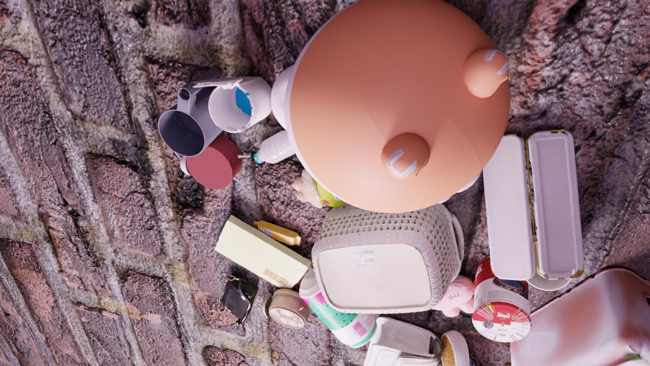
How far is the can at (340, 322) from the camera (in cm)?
92.8
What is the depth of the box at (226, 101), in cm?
69.9
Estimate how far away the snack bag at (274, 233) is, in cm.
91.7
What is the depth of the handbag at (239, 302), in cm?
104.4
